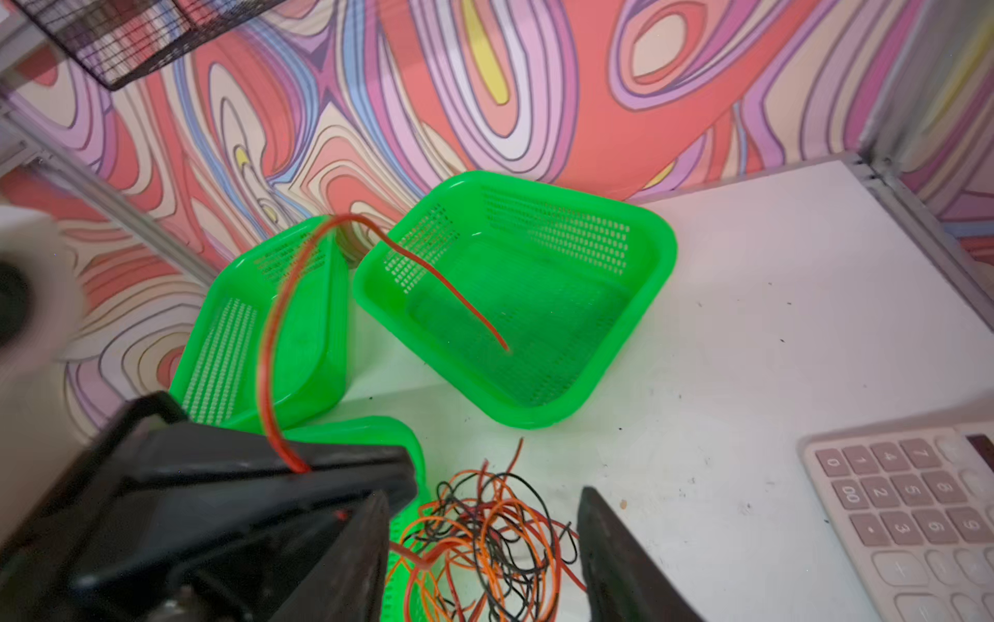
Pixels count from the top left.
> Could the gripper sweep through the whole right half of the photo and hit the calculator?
Yes
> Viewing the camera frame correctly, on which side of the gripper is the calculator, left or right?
Right
